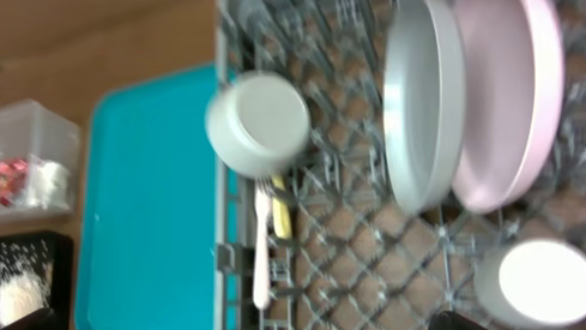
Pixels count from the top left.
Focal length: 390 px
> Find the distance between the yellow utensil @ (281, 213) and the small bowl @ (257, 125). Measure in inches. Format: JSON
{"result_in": 4.3}
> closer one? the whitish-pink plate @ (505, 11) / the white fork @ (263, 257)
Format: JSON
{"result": "whitish-pink plate"}
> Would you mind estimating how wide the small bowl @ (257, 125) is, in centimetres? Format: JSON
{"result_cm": 11.3}
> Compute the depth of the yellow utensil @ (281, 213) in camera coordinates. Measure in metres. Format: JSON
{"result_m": 0.454}
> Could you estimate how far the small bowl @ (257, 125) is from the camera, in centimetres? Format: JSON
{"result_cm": 40.4}
